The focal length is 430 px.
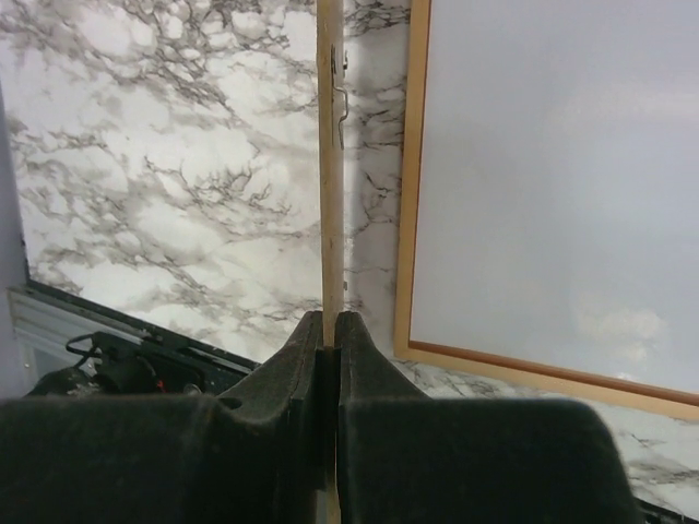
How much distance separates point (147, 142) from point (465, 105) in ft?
1.173

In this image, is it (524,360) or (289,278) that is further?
(289,278)

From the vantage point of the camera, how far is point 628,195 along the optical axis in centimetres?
32.6

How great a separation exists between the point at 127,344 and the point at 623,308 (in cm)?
60.1

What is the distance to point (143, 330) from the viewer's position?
0.585 meters

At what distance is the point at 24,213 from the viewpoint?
0.615 metres

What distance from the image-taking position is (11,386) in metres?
0.719

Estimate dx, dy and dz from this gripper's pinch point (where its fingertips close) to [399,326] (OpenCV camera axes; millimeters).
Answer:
(52, 42, 273)

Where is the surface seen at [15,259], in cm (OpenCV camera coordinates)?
(-54.1, -0.8, 68.0)

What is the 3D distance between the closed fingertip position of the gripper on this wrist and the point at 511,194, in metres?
0.264

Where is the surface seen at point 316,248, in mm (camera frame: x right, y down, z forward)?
(-37, -17, 445)

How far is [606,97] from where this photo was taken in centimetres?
31.4

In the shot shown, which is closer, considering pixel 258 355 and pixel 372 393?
pixel 372 393

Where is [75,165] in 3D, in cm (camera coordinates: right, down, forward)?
(-35.7, -12.8, 54.7)

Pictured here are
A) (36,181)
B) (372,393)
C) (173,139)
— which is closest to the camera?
(372,393)

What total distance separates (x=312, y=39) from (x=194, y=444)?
41.6 cm

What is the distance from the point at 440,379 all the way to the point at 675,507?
229 mm

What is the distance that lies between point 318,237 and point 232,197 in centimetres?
11.1

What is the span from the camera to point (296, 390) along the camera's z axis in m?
0.080

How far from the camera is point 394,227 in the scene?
40.6cm

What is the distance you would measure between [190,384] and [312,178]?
33.5 cm

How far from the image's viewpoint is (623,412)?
372 mm

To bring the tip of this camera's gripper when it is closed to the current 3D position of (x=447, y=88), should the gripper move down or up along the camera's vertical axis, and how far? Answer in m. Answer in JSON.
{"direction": "up", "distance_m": 0.165}

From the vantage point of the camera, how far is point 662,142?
309 millimetres

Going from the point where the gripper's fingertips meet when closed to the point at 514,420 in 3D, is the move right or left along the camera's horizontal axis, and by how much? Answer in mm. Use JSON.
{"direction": "right", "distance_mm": 18}

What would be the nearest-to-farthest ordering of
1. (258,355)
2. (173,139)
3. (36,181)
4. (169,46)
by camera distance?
(169,46), (173,139), (258,355), (36,181)

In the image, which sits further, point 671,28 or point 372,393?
point 671,28
